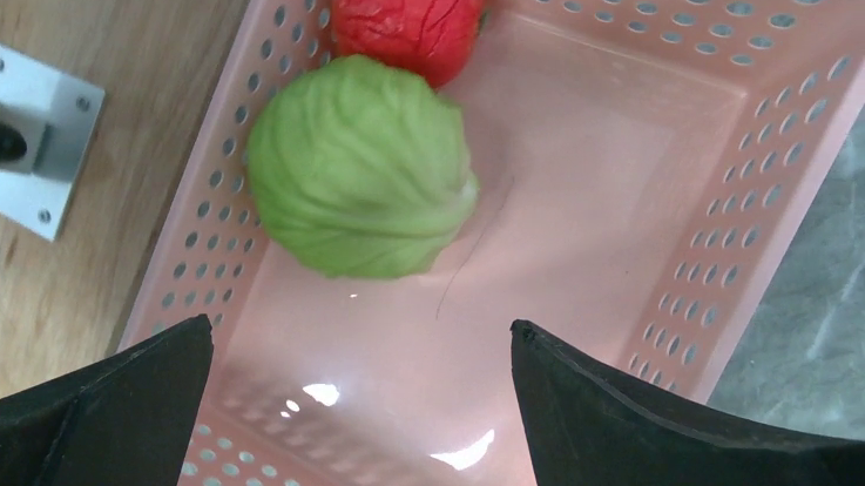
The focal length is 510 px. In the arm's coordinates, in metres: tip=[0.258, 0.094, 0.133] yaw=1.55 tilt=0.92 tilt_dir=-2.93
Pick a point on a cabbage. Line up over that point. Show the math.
Cabbage: pixel (362, 177)
Going straight down, the gripper lands at: (435, 303)
Gap right in the picture ≈ -0.010 m
Gap up in the picture ≈ 0.051 m
Picture right, in the arm's axes = (cos(yaw), sin(yaw)) = (cos(1.55), sin(1.55)) = (0.021, 1.000)
Picture up, in the arm's axes = (-sin(yaw), cos(yaw)) = (-1.000, 0.021)
Move = gap right * picture right + gap up * picture up = -0.010 * (0.021, 1.000) + 0.051 * (-1.000, 0.021) = (-0.051, -0.009) m
Target = tip + move = (0.258, 0.094) + (-0.051, -0.009) = (0.207, 0.085) m
Distance to move = sqrt((-0.051)^2 + (-0.009)^2) = 0.052 m
Lined up before moving (within 0.02 m)? 0.052 >= 0.02, so no
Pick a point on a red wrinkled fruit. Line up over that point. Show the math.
Red wrinkled fruit: pixel (406, 25)
Going straight down, the gripper lands at: (435, 303)
Gap right in the picture ≈ 0.001 m
Gap up in the picture ≈ 0.119 m
Picture right, in the arm's axes = (cos(yaw), sin(yaw)) = (cos(1.55), sin(1.55)) = (0.021, 1.000)
Picture up, in the arm's axes = (-sin(yaw), cos(yaw)) = (-1.000, 0.021)
Move = gap right * picture right + gap up * picture up = 0.001 * (0.021, 1.000) + 0.119 * (-1.000, 0.021) = (-0.119, 0.003) m
Target = tip + move = (0.258, 0.094) + (-0.119, 0.003) = (0.139, 0.097) m
Distance to move = sqrt((-0.119)^2 + 0.003^2) = 0.119 m
Lined up before moving (within 0.02 m)? 0.119 >= 0.02, so no
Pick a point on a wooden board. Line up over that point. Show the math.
Wooden board: pixel (2, 304)
Going straight down, the gripper lands at: (435, 303)
Gap right in the picture ≈ -0.284 m
Gap up in the picture ≈ -0.004 m
Picture right, in the arm's axes = (cos(yaw), sin(yaw)) = (cos(1.55), sin(1.55)) = (0.021, 1.000)
Picture up, in the arm's axes = (-sin(yaw), cos(yaw)) = (-1.000, 0.021)
Move = gap right * picture right + gap up * picture up = -0.284 * (0.021, 1.000) + (-0.004) * (-1.000, 0.021) = (-0.002, -0.284) m
Target = tip + move = (0.258, 0.094) + (-0.002, -0.284) = (0.256, -0.190) m
Distance to move = sqrt((-0.002)^2 + (-0.284)^2) = 0.284 m
Lined up before moving (within 0.02 m)? 0.284 >= 0.02, so no
